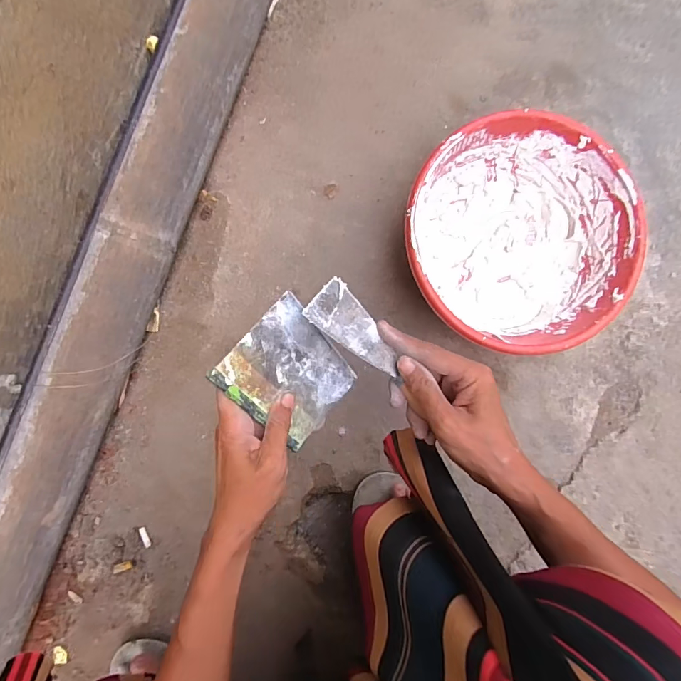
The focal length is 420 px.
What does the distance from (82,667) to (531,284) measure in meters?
0.730

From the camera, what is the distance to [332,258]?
1.773 ft

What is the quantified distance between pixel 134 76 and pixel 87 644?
66.7 cm

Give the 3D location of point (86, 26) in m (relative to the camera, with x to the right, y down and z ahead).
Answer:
(-0.220, -0.272, 0.367)

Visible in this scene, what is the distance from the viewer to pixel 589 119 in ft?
1.872

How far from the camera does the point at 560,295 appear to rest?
53.5 cm

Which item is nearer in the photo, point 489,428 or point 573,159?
point 489,428

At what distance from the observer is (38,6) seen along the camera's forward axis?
31.7 centimetres

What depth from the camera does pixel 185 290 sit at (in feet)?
1.745

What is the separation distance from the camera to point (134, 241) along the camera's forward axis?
1.480 feet

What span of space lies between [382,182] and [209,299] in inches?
10.56

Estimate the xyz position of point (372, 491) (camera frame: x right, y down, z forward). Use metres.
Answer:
(0.040, 0.185, 0.516)

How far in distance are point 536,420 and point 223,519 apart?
16.46 inches

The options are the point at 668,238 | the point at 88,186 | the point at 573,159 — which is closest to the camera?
the point at 88,186

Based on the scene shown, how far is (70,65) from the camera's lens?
1.203ft

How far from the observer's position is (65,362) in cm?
44.2

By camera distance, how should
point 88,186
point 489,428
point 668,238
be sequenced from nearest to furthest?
point 489,428, point 88,186, point 668,238

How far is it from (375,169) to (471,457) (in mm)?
395

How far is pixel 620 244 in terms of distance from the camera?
48.8 cm

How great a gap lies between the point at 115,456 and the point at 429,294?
1.411ft

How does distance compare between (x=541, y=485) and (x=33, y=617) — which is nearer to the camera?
(x=541, y=485)

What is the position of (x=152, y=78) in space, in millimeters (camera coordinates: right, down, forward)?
(-205, -285, 461)

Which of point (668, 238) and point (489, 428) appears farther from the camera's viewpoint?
point (668, 238)
